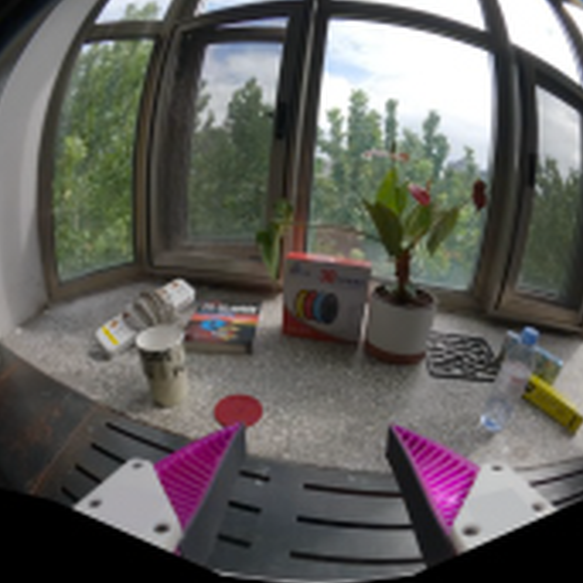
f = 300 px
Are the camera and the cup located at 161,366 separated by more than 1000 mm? No
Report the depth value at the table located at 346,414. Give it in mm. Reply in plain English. The table located at 346,414 sits about 508 mm away.
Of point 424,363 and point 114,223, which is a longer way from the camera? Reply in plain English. It's point 114,223.
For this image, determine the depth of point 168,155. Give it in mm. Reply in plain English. Around 988 mm.
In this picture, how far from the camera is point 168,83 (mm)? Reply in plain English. Close to 839 mm.
